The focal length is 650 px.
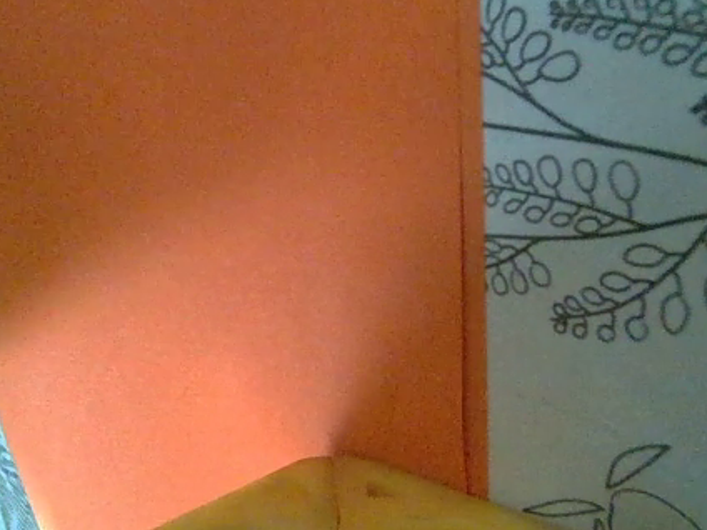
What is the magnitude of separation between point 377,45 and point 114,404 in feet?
0.35

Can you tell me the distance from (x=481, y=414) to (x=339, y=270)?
2.3 centimetres

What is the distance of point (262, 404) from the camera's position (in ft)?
0.33

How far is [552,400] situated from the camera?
65 mm

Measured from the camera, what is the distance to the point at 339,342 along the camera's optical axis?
8.2 centimetres

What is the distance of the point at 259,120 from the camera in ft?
0.26

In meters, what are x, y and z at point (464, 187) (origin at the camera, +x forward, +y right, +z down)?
(0.063, 0.011, -0.008)

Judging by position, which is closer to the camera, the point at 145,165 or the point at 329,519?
the point at 329,519

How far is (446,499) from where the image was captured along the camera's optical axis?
3.02 inches

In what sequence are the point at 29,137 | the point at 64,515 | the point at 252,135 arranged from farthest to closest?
the point at 64,515, the point at 29,137, the point at 252,135

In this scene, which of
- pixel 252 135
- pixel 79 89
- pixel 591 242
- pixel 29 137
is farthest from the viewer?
pixel 29 137

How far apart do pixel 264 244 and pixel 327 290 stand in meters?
0.01

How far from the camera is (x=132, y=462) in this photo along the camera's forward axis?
5.70 inches

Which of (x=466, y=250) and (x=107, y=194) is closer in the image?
(x=466, y=250)

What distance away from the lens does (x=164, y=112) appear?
90 mm

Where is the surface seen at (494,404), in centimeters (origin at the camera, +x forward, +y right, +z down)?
(7.0, 1.5, 1.5)

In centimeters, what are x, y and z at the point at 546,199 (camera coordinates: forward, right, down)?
(5.8, 1.7, -0.6)

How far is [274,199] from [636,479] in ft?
0.16

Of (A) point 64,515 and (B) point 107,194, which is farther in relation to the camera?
(A) point 64,515

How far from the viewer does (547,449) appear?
0.07 m

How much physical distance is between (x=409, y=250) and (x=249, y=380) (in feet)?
0.14

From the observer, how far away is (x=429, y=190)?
6.5 centimetres
